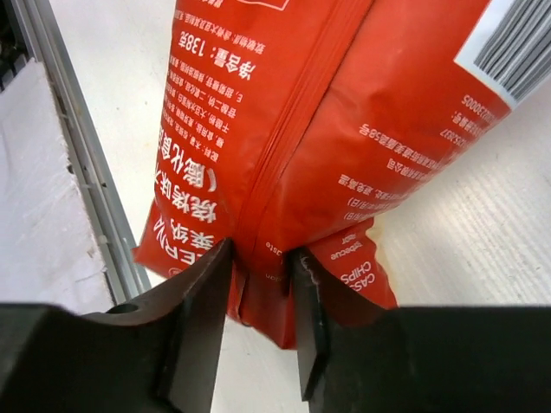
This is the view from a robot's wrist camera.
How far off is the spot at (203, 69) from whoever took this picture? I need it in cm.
The spot at (203, 69) sits about 12.6 cm away.
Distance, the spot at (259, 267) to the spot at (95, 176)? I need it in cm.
My estimate is 28.1 cm.
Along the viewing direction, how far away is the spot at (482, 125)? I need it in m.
Roughly 0.117 m.
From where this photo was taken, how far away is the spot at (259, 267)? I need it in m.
That's 0.146 m.
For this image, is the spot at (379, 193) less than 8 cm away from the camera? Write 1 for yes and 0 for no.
0
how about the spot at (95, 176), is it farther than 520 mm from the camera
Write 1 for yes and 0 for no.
0
